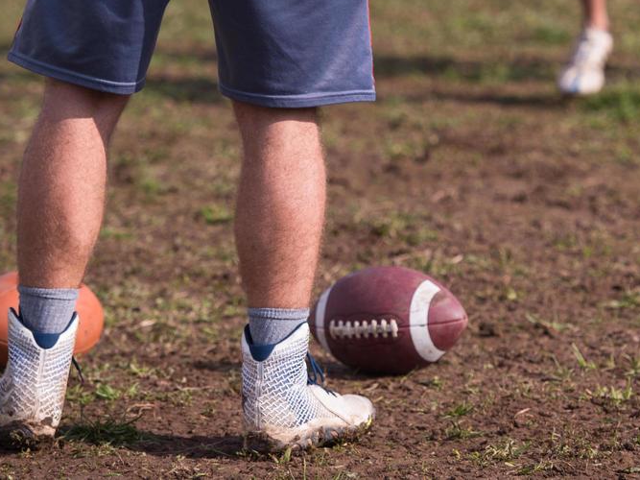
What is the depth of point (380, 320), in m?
7.289
